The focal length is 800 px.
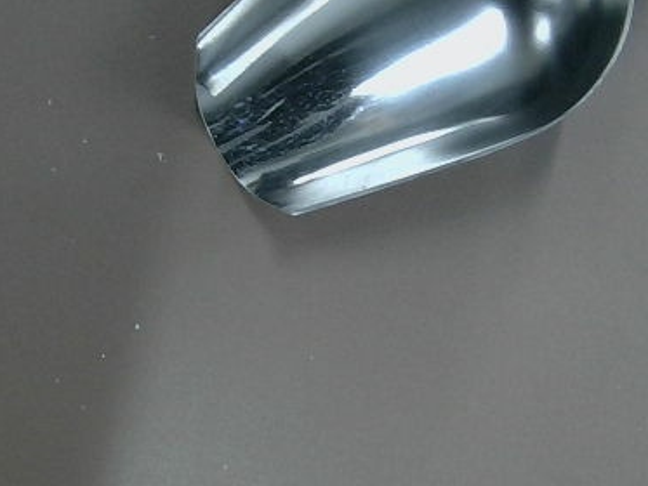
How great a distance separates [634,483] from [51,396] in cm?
22.1

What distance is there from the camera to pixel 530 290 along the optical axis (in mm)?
303

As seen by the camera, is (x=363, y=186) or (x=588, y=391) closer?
(x=363, y=186)

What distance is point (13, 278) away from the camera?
0.290 metres

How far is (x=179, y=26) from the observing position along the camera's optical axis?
28.9cm

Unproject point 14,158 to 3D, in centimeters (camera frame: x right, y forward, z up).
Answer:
(-11.2, 28.7, 3.0)

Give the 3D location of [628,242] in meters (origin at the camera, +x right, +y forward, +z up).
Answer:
(0.114, 0.304, 0.000)

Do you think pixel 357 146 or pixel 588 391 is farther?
pixel 588 391

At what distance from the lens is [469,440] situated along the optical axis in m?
0.304

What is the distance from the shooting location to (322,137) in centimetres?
28.1

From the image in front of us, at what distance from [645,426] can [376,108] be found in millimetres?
158

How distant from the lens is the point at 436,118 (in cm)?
27.5

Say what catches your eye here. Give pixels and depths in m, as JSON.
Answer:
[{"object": "metal scoop", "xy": [423, 11], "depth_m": 0.271}]

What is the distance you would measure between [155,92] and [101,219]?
0.050m

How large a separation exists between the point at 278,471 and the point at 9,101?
0.168 metres

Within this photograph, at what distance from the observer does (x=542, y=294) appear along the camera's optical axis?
30.3 cm

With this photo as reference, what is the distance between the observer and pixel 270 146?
0.285 meters
